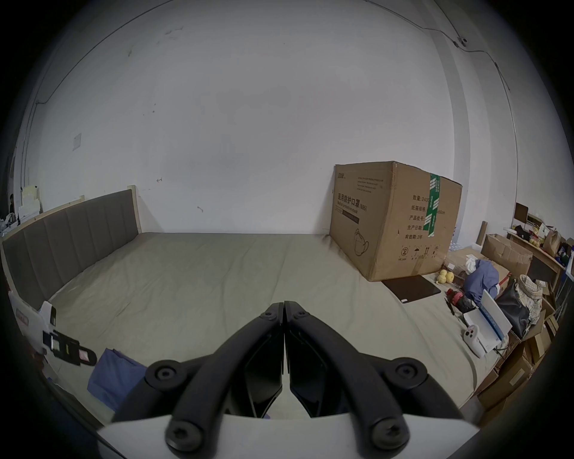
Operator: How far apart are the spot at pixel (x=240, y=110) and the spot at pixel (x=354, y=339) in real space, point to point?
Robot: Best guess: 129.0 cm.
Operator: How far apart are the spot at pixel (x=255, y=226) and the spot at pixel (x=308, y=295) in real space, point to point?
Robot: Best guess: 71.2 cm.
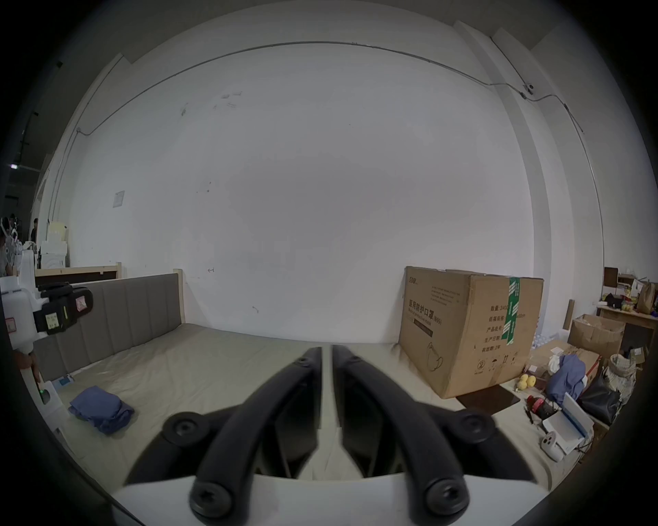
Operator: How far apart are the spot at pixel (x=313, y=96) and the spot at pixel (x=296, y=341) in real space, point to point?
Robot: Best guess: 173.4 cm.
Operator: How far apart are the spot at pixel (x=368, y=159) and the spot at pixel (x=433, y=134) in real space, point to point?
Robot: Best guess: 60.8 cm.
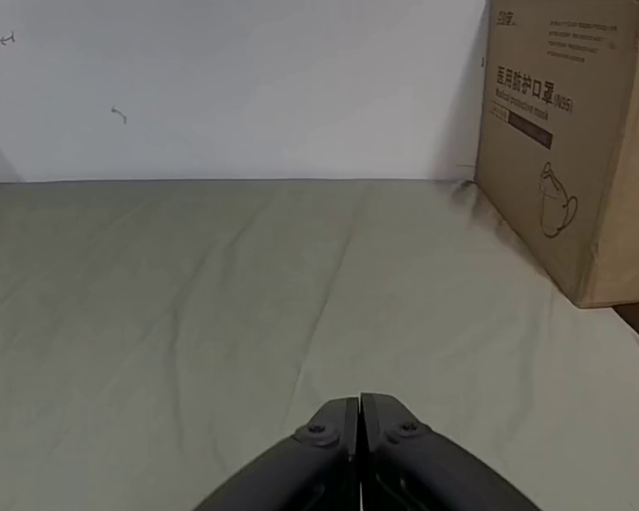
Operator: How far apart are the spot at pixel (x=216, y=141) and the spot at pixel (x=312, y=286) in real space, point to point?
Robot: Best guess: 59.2 cm.
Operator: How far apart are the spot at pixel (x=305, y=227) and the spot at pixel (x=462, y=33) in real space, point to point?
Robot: Best guess: 61.3 cm.
